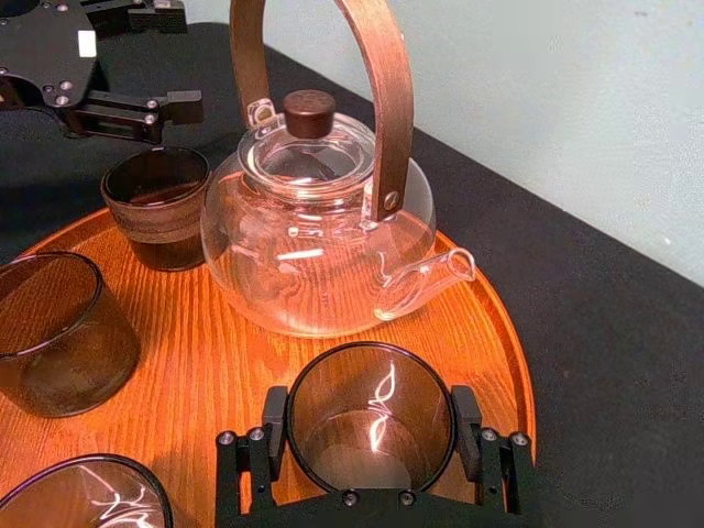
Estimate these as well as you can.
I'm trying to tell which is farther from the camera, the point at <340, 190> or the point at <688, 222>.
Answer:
point at <688, 222>
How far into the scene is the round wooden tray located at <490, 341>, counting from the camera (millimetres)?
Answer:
259
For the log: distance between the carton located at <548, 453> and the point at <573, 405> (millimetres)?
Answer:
Carton not found
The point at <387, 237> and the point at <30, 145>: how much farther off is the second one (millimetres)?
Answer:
204
